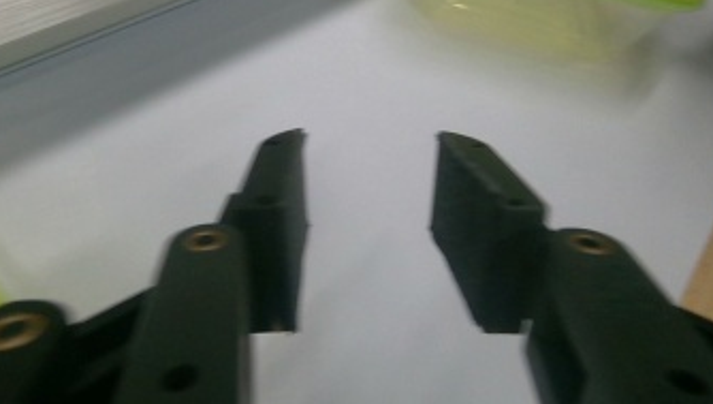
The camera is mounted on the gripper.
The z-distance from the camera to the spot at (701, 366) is 55 mm.
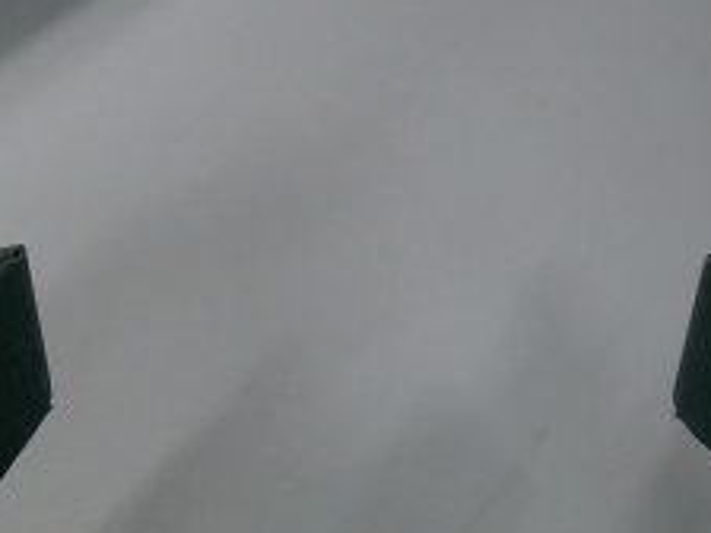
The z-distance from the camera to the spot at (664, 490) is 121 mm.
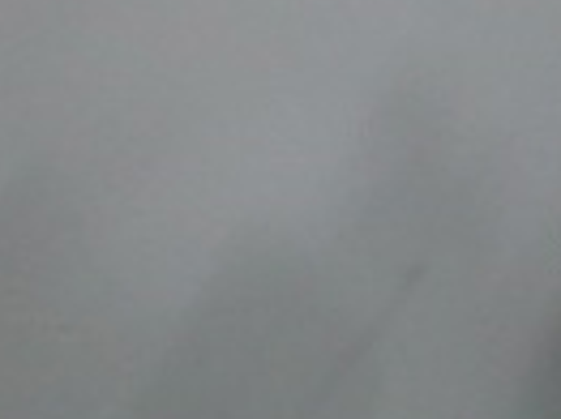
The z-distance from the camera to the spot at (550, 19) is 154 mm.
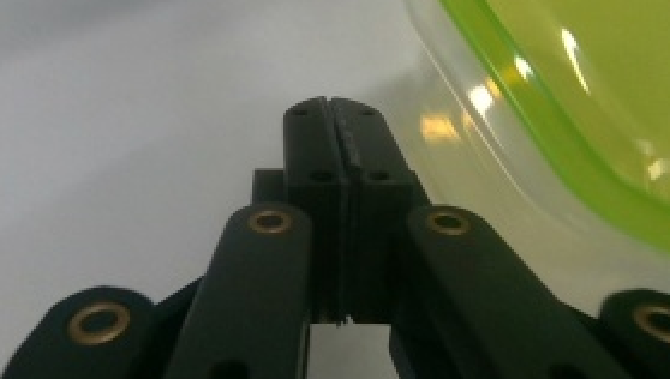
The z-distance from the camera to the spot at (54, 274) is 113 mm.
